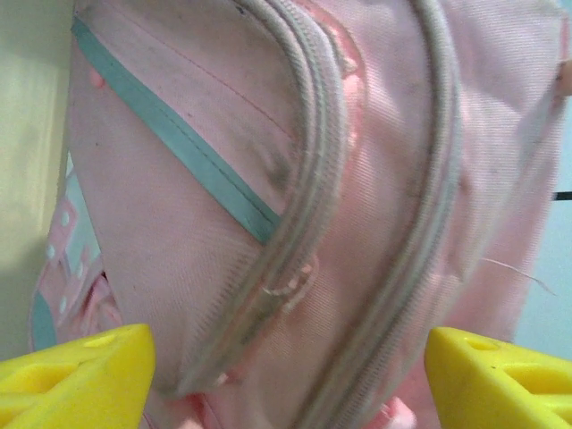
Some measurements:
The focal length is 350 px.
The surface at column 26, row 161 sits 47 cm from the camera.
Measured in 3D, the distance from the surface at column 26, row 161 to the surface at column 109, row 340 is 51 cm.
Along the camera's viewing axis, the surface at column 520, row 46 is 10 cm out.
The camera sees the surface at column 513, row 347 at a depth of 8 cm.
The range from the camera to the surface at column 109, row 340 is 8 cm.
